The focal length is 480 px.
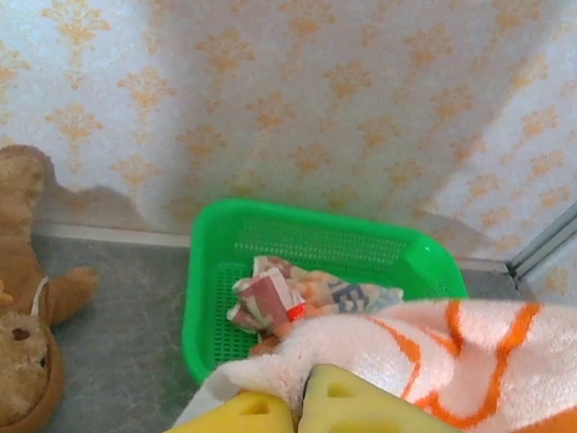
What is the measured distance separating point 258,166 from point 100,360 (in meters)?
0.300

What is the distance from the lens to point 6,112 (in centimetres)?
51.2

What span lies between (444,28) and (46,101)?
0.433 metres

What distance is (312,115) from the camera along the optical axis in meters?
0.576

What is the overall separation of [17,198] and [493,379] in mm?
526

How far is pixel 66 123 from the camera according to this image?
0.534 metres

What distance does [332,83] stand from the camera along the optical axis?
54.3 cm

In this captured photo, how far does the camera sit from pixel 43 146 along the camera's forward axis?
553mm

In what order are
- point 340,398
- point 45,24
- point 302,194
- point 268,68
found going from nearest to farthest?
point 340,398 → point 45,24 → point 268,68 → point 302,194

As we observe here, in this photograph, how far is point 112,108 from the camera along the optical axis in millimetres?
528

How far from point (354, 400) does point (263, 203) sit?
56.1 centimetres

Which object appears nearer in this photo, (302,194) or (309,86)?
(309,86)

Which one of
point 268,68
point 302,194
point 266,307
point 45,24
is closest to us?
point 45,24

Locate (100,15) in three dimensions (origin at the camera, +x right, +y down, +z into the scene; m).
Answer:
(-0.178, -0.189, 0.449)

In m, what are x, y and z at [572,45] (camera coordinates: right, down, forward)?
(0.329, -0.198, 0.546)

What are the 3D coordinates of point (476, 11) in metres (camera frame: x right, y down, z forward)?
(0.199, -0.216, 0.499)

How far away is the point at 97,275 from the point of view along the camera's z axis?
1.967 feet

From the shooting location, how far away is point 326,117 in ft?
1.901

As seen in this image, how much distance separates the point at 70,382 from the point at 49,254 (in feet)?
0.564

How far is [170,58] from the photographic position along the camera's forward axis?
1.618 feet

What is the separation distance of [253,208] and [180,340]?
0.620ft

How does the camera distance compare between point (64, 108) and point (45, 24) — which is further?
point (64, 108)
